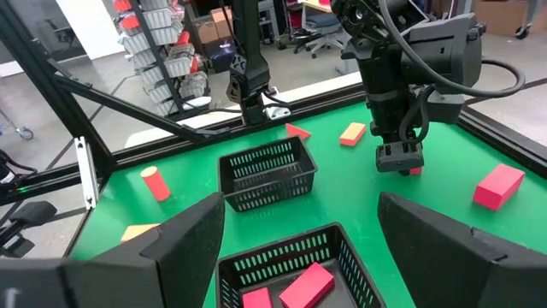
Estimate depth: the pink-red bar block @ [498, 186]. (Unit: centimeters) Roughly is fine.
34

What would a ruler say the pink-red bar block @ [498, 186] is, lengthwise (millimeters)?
62

